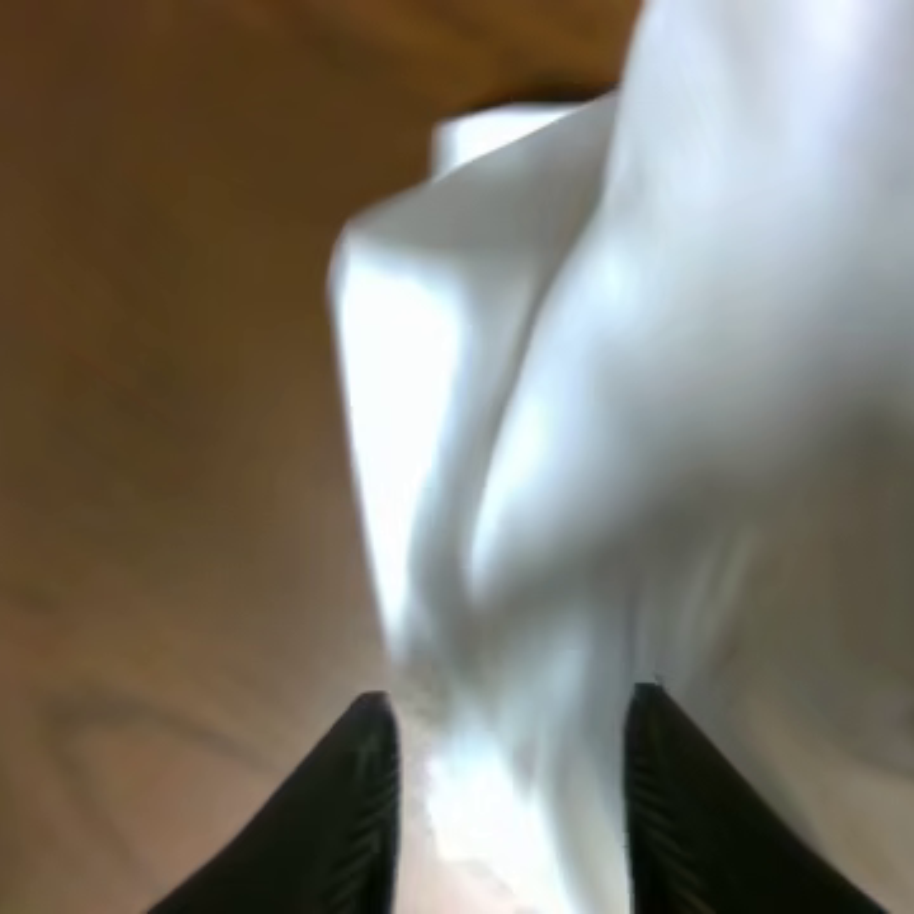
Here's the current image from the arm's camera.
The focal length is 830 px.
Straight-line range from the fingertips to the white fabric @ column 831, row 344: 4.4 in.
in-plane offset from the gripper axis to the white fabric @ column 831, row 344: 2.6 in to the right, 0.9 in up.
